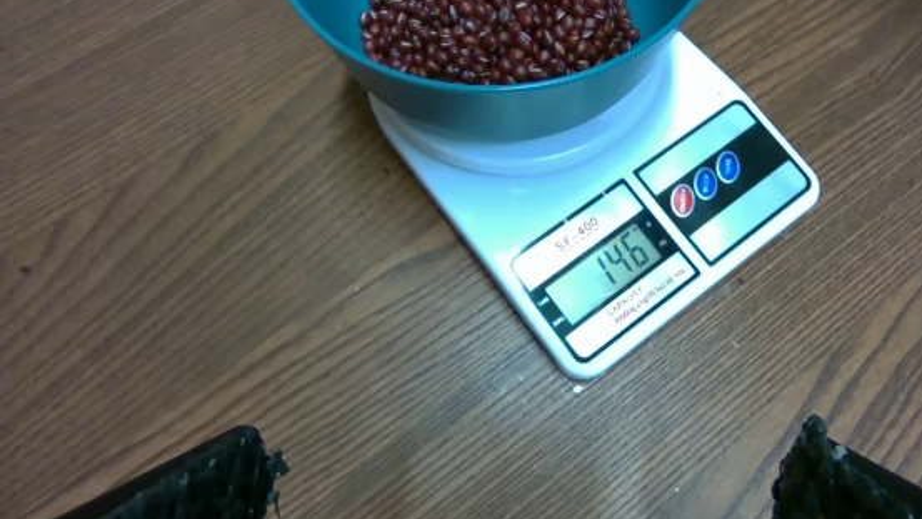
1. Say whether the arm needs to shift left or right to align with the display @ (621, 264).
With the gripper as reference, the display @ (621, 264) sits to the right.
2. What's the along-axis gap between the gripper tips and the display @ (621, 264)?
The approach-axis offset between the TCP and the display @ (621, 264) is 14.4 cm.
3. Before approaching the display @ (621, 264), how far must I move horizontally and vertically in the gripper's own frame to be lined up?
In gripper coordinates, pointing the fingers straight at the display @ (621, 264) calls for a shift of 3.8 cm right and 3.2 cm down.
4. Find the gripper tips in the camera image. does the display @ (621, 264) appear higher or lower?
In the camera image, the display @ (621, 264) appears higher than the gripper tips.
